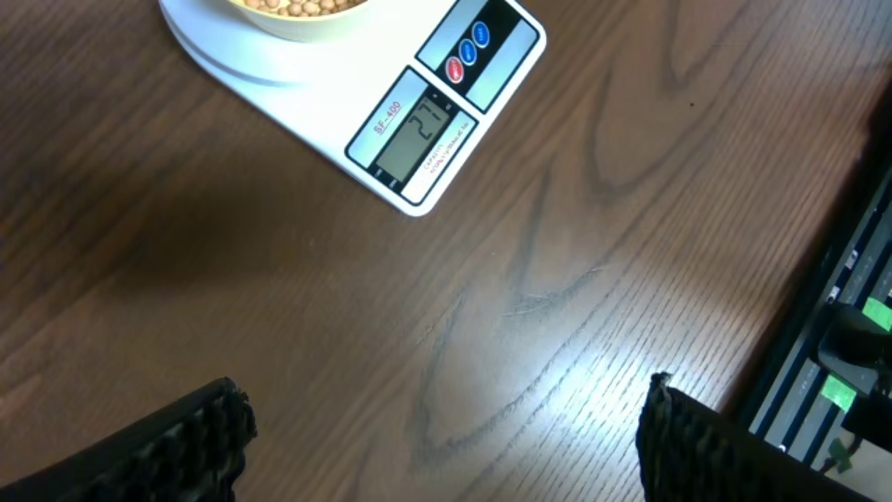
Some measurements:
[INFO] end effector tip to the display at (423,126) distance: 0.21 m
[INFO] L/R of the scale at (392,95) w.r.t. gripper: left
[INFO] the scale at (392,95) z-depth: 0.27 m
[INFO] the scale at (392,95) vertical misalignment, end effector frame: up by 0.04 m
